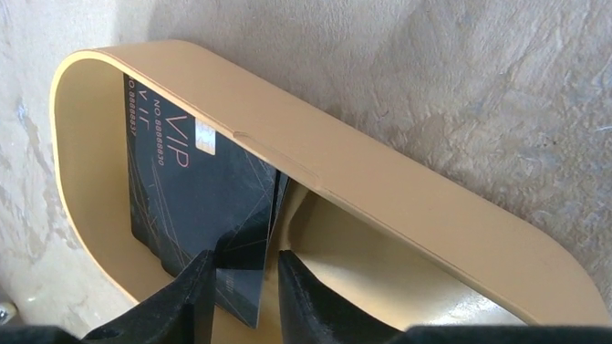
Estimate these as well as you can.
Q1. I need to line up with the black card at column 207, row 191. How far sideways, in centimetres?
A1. 1.4 cm left

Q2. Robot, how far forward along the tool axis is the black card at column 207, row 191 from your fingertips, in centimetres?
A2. 1.3 cm

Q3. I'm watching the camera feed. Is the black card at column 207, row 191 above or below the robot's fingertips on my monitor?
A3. above

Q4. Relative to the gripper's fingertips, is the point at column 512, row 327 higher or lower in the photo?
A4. lower

